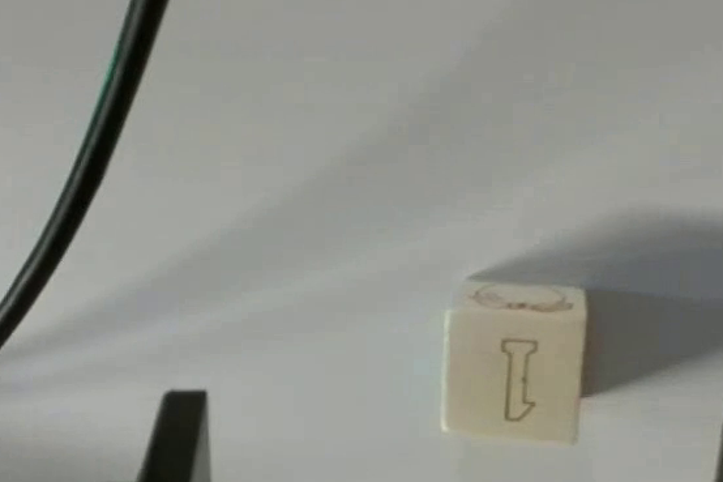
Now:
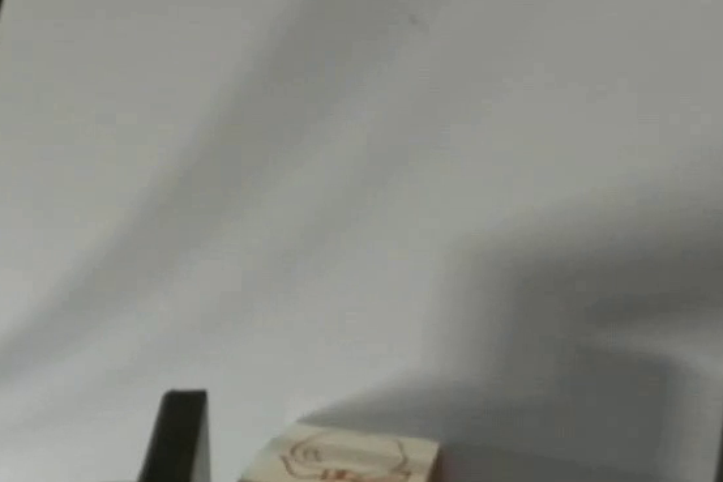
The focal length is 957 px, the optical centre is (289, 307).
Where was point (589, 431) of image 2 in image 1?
[705, 274]
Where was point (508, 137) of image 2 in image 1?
[645, 44]
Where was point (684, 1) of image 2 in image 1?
out of view
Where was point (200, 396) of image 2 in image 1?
on the gripper
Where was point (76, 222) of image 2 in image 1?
[286, 126]
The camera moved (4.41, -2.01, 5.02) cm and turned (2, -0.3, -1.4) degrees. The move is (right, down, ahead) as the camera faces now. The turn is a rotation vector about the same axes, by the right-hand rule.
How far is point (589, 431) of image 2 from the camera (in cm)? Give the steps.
Match in image 1: (705, 274)
Lens distortion: small
Corrected for the turn = (705, 274) rotated by (-2, 0.3, 1.4) degrees = (711, 318)
Parallax in x = 711 - 589 = 122 px
Pixels from centre = 711 - 289 = 422 px
Depth = (focal length * move right - pixels from centre * move ahead) / parallax = (957 * 4.41 - 422 * 5.02) / 122 = (4220.37 - 2118.44) / 122 = 2101.93 / 122 = 17.2 cm
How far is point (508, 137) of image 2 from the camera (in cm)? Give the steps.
Match in image 1: (645, 44)
Lens distortion: small
Corrected for the turn = (645, 44) rotated by (-2, 0.3, 1.4) degrees = (653, 88)
Parallax in x = 653 - 508 = 145 px
Pixels from centre = 653 - 289 = 364 px
Depth = (focal length * move right - pixels from centre * move ahead) / parallax = (957 * 4.41 - 364 * 5.02) / 145 = (4220.37 - 1827.28) / 145 = 2393.09 / 145 = 16.5 cm
